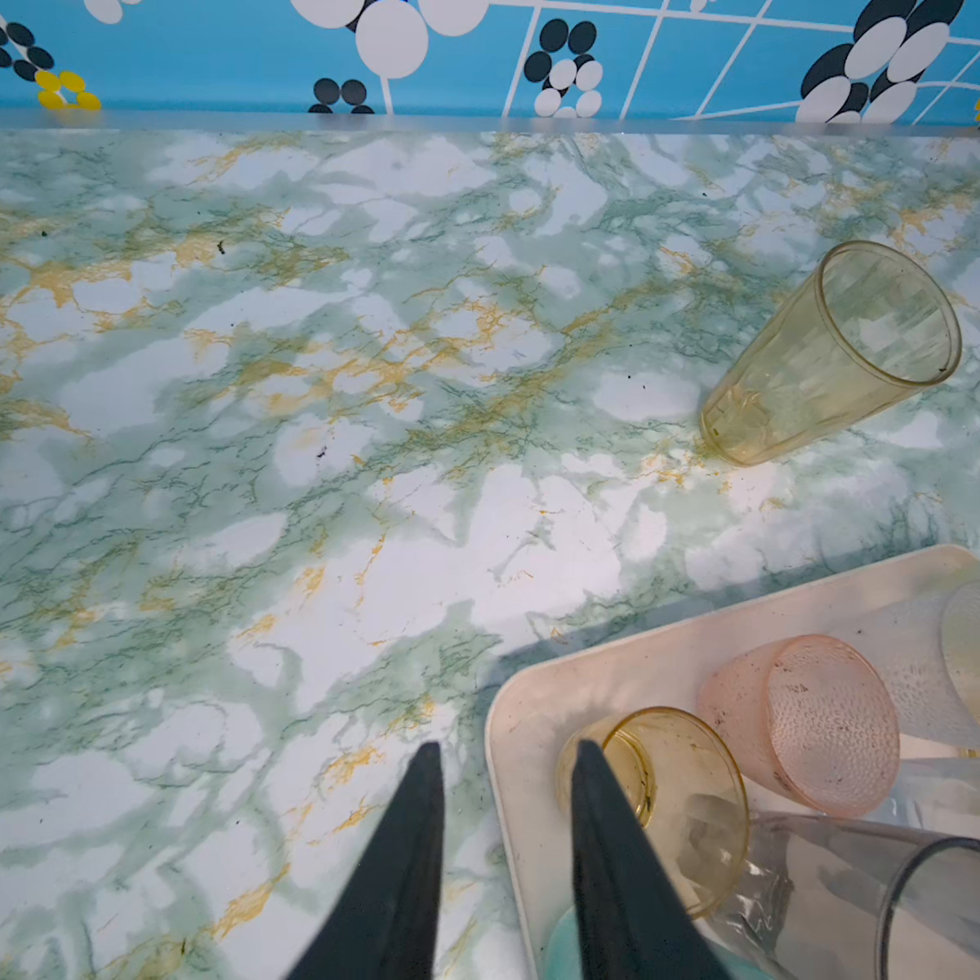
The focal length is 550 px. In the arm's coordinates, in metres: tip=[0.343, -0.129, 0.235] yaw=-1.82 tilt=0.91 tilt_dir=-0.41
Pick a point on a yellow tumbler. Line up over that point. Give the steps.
Yellow tumbler: pixel (832, 357)
Going straight down, the gripper lands at: (413, 739)
Error right in the image ≈ 0.187 m
Error up in the image ≈ 0.161 m
Image right, in the arm's axes = (cos(yaw), sin(yaw)) = (cos(-1.82), sin(-1.82)) = (-0.247, -0.969)
Image up, in the arm's axes = (-sin(yaw), cos(yaw)) = (0.969, -0.247)
Move = error right · image right + error up · image up = 0.187 · (-0.247, -0.969) + 0.161 · (0.969, -0.247) = (0.110, -0.221) m
Target = tip + move = (0.343, -0.129) + (0.110, -0.221) = (0.453, -0.350) m
Distance to move = √(0.110² + (-0.221)²) = 0.247 m
Lined up to begin with (within 0.02 m)? 0.247 ≥ 0.02, so no
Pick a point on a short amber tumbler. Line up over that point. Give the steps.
Short amber tumbler: pixel (681, 790)
Going straight down, the gripper lands at: (413, 739)
Error right in the image ≈ 0.133 m
Error up in the image ≈ -0.022 m
Image right, in the arm's axes = (cos(yaw), sin(yaw)) = (cos(-1.82), sin(-1.82)) = (-0.247, -0.969)
Image up, in the arm's axes = (-sin(yaw), cos(yaw)) = (0.969, -0.247)
Move = error right · image right + error up · image up = 0.133 · (-0.247, -0.969) + (-0.022) · (0.969, -0.247) = (-0.054, -0.123) m
Target = tip + move = (0.343, -0.129) + (-0.054, -0.123) = (0.289, -0.252) m
Distance to move = √((-0.054)² + (-0.123)²) = 0.134 m
Lined up to begin with (within 0.02 m)? 0.134 ≥ 0.02, so no
